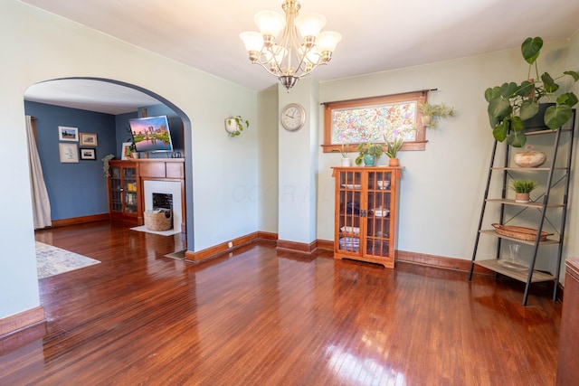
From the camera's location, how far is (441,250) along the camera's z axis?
11.9ft

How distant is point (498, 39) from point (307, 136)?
235cm

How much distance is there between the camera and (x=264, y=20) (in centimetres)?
176

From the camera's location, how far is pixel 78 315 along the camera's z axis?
8.05 ft

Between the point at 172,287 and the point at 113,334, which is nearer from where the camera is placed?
the point at 113,334

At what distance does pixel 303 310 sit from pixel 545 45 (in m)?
3.69

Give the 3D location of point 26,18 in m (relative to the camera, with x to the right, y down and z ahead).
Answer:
(-2.02, -1.34, 2.17)

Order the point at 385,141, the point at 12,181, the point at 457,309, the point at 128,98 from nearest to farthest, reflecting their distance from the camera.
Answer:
the point at 12,181 < the point at 457,309 < the point at 385,141 < the point at 128,98

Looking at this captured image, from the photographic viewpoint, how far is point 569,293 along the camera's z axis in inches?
44.5

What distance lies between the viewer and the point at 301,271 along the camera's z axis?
11.5ft

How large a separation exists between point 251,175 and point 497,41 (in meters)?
3.61

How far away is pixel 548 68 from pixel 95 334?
16.2 feet

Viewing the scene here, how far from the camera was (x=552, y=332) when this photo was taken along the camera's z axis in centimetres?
219

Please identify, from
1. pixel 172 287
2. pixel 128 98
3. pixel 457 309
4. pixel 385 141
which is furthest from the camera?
pixel 128 98

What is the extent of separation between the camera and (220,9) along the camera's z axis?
7.46 ft

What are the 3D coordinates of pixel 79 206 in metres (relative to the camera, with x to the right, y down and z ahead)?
(-4.77, 0.31, 6.39)

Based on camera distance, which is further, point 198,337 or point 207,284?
point 207,284

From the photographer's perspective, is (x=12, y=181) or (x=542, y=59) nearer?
(x=12, y=181)

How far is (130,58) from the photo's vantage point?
2896 mm

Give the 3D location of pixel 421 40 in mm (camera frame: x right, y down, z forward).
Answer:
(1324, -1537, 2838)

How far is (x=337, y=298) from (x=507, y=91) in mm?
2602

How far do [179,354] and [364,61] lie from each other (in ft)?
11.5

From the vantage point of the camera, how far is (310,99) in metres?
4.05
